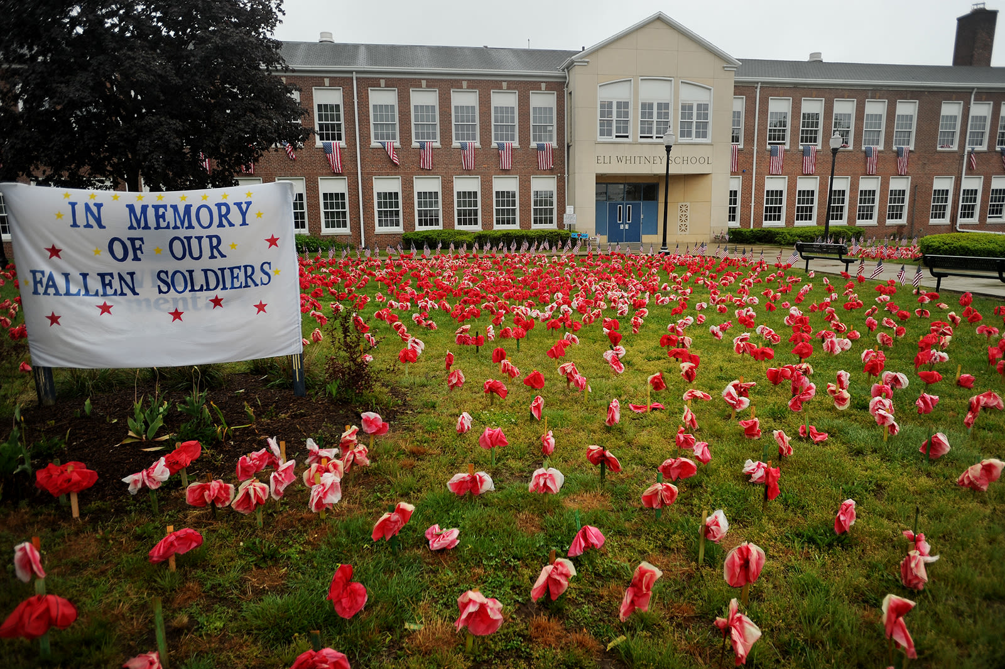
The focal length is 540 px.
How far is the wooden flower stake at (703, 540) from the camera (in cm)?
260.2
